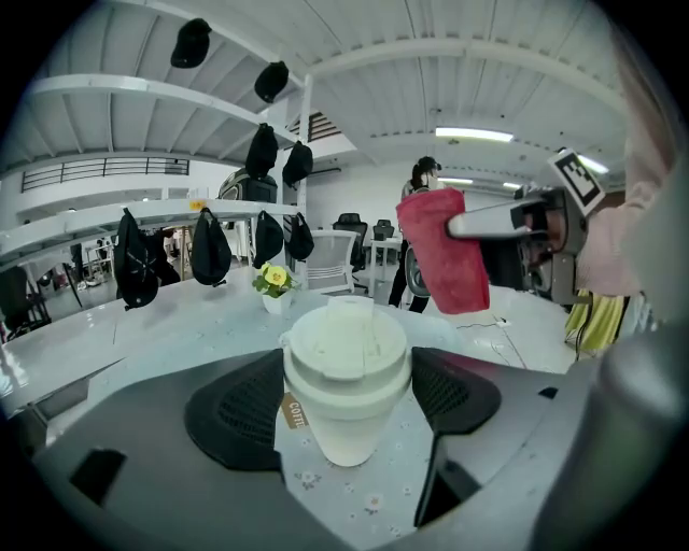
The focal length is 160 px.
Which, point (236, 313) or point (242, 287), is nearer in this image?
point (236, 313)

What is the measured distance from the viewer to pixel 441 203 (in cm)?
14.8

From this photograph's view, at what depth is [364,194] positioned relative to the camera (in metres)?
4.199

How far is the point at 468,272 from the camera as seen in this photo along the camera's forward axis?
14.3 cm

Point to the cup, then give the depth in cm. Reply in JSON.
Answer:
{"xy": [347, 387], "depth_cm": 6.2}

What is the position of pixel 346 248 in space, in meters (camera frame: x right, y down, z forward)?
(-0.015, -0.193, 1.261)

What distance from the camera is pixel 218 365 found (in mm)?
55

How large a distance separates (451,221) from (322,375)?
171 millimetres

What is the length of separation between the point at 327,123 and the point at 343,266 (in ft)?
13.689

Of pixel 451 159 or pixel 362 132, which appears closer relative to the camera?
pixel 362 132

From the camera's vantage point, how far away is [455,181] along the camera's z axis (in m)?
3.915

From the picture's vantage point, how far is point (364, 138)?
2749 millimetres

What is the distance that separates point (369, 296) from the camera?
2.176 m

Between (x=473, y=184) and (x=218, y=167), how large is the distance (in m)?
7.524

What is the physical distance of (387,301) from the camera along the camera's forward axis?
2.085m

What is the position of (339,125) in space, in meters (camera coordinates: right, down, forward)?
(-0.138, -2.429, 2.135)

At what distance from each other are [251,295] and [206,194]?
4.694 m

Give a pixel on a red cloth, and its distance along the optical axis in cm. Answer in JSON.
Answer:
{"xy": [444, 253], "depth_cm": 15.5}

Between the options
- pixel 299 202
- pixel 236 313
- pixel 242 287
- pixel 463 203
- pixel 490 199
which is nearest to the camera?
pixel 463 203
